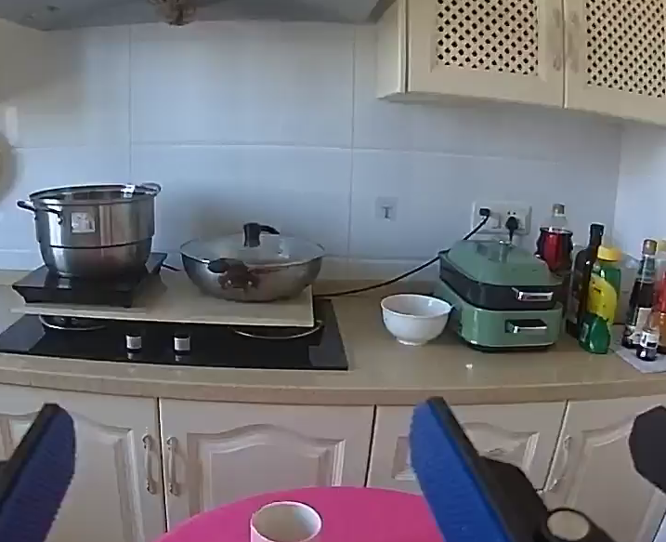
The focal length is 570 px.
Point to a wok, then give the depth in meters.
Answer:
(253, 261), 1.171 meters

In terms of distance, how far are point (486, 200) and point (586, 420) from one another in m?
0.696

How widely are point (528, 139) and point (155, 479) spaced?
1295 mm

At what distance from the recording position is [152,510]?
1.085 meters

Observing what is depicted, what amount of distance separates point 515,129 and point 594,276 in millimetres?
510

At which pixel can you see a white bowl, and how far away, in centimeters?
(414,317), 119.9 centimeters

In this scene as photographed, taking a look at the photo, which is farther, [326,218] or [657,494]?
[326,218]

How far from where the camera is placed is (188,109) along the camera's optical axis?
4.751ft

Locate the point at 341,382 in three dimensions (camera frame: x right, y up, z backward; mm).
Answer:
(18, -207, -1056)

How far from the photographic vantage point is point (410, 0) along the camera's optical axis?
1119 mm

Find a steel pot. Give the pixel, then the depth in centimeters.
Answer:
(90, 232), 112.7 centimeters

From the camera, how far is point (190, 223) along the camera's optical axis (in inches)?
59.99

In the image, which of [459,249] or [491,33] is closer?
[491,33]

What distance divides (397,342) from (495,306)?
23.2cm

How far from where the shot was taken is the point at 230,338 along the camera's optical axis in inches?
48.38

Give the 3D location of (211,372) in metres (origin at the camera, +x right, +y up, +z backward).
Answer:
(-0.227, -0.192, -1.054)

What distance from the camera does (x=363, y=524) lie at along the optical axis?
0.773m

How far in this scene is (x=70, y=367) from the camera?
101.5 centimetres

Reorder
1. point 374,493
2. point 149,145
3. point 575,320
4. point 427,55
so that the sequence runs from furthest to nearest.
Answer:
point 149,145 > point 575,320 > point 427,55 > point 374,493

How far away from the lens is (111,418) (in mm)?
1023
